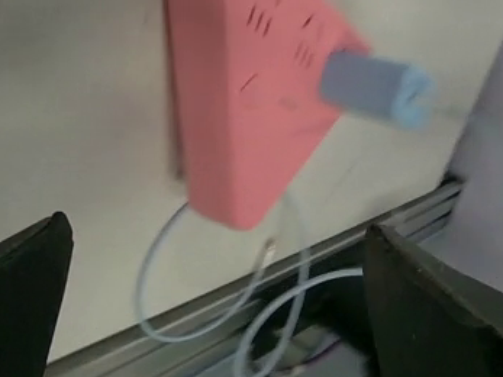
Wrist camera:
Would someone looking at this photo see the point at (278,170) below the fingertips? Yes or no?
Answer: no
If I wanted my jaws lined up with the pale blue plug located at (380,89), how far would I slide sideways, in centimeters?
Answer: right by 7.1cm
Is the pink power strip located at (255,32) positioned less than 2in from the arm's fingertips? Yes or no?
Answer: no
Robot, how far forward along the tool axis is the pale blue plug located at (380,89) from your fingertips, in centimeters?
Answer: 11.7cm
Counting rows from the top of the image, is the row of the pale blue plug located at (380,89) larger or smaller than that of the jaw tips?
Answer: smaller
